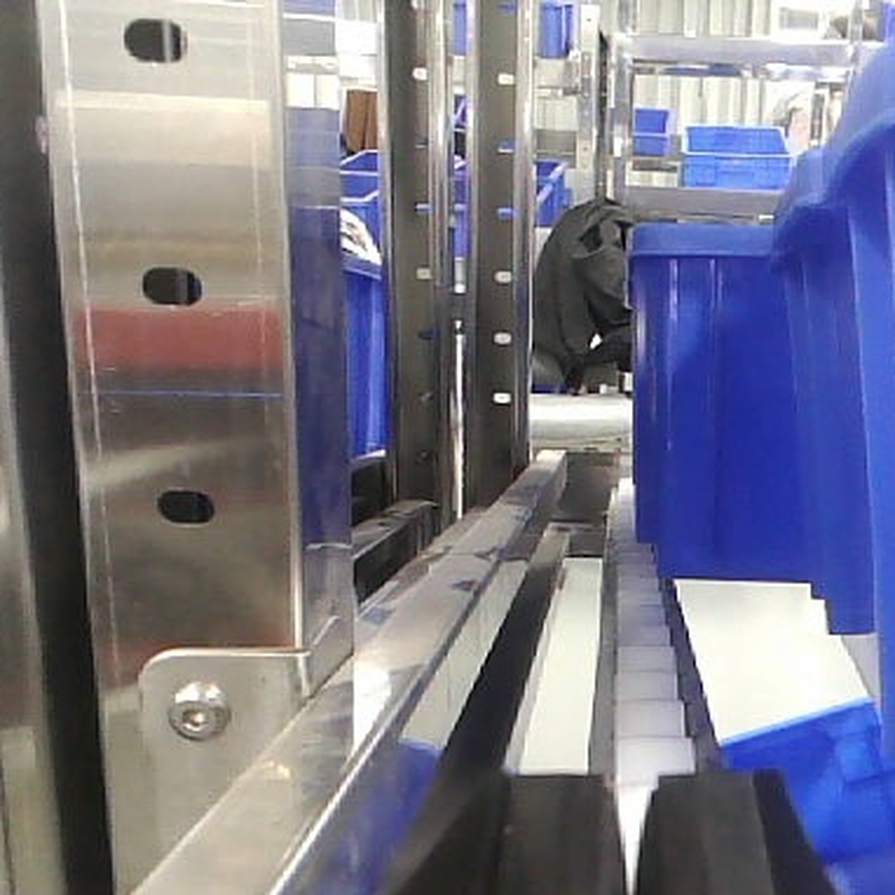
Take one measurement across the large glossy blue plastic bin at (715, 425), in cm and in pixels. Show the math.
True size ≈ 17.1 cm
Edge pixels: (705, 227), (724, 578)
Apparent size = sqrt((724 - 705)^2 + (578 - 227)^2) = 352 px
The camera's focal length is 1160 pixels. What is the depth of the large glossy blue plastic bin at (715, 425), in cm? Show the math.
Distance = focal length * true size / apparent size = 1160 * 17.1 / 352 = 56.4 cm
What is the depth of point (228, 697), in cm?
27.7
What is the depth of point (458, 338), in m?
0.92
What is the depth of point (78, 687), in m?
0.28
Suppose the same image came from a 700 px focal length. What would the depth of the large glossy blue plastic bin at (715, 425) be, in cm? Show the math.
Distance = focal length * true size / apparent size = 700 * 17.1 / 352 = 34.0 cm
